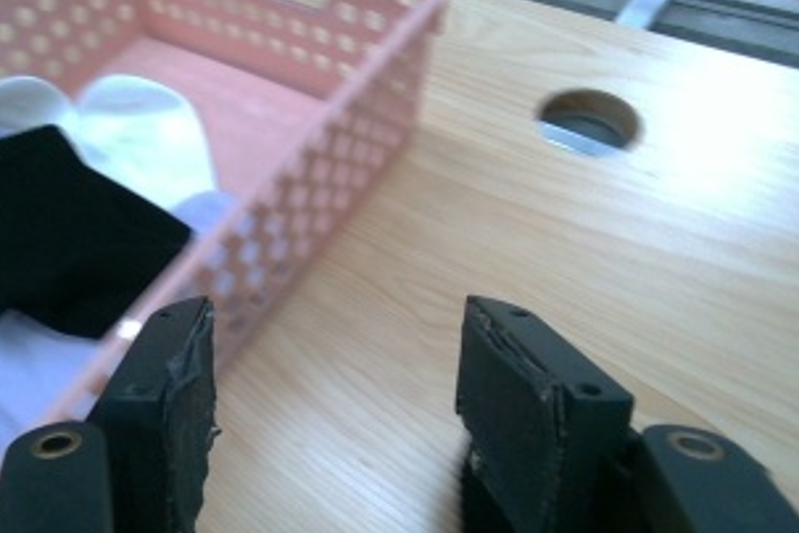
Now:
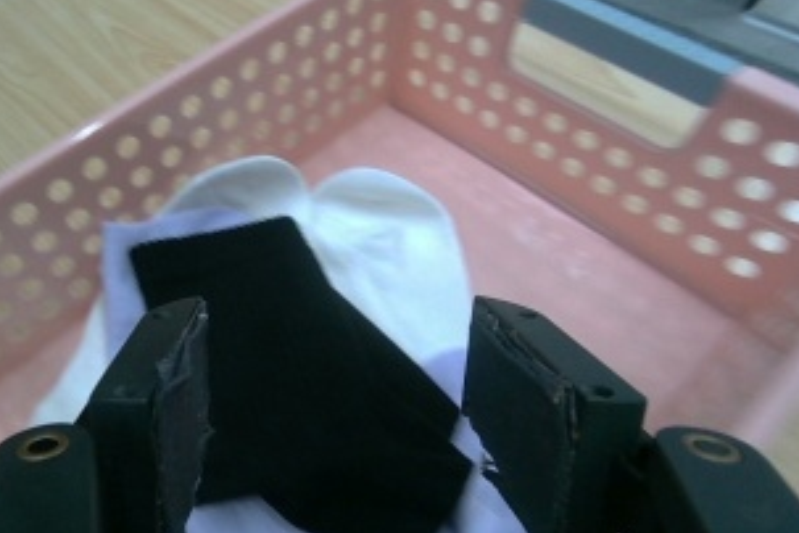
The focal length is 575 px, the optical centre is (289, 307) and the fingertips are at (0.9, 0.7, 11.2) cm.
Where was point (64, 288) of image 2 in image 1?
out of view
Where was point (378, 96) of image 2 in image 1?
[132, 28]
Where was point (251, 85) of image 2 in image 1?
out of view
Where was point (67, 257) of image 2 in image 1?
out of view
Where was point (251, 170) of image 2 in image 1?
[15, 91]
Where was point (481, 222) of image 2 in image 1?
[221, 106]
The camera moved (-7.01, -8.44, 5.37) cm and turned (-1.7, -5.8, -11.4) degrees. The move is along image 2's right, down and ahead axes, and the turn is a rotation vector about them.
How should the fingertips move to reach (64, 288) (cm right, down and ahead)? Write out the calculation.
Same point in image 1: out of view, so can't triangulate
Depth ≈ 23.5 cm
Right of the camera = (x - centre x) × depth / focal length = (64 - 289) × 23.5 / 575 = -9.2 cm
Down from the camera = (y - centre y) × depth / focal length = (288 - 307) × 23.5 / 575 = -0.8 cm
Offset = (right, down, depth) - fingertips = (-9.2, -0.8, 23.5) - (0.9, 0.7, 11.2) = (-10.1, -1.5, 12.3) cm
Is that point where the fingertips would close? no
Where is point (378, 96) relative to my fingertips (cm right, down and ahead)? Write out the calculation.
Same point in image 1: (132, 28)
Lens distortion: small
Corrected for the turn = (132, 28) rotated by (1.7, 5.8, 11.4) degrees = (250, -8)
Shift in x = 250 - 378 = -128 px
Pixels from centre = 250 - 289 = -39 px
Depth = (focal length × move right - pixels from centre × move ahead) / shift = (575 × (-7.01) - (-39) × 5.37) / (-128) = (-4030.75 - (-209.43)) / (-128) = -3821.32 / (-128) = 29.9 cm
Right of the camera = (x - centre x) × depth / focal length = (378 - 289) × 29.9 / 575 = 4.6 cm
Down from the camera = (y - centre y) × depth / focal length = (96 - 307) × 29.9 / 575 = -11.0 cm
Offset = (right, down, depth) - fingertips = (4.6, -11.0, 29.9) - (0.9, 0.7, 11.2) = (3.7, -11.7, 18.7) cm
Is that point where the fingertips would close? no
